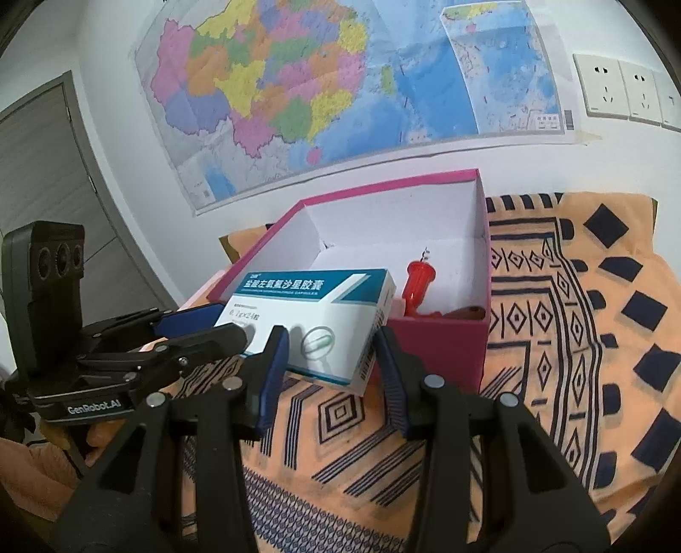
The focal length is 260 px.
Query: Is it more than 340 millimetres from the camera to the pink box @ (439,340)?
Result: no
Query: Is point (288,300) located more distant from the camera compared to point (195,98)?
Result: no
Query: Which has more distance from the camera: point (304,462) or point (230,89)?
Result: point (230,89)
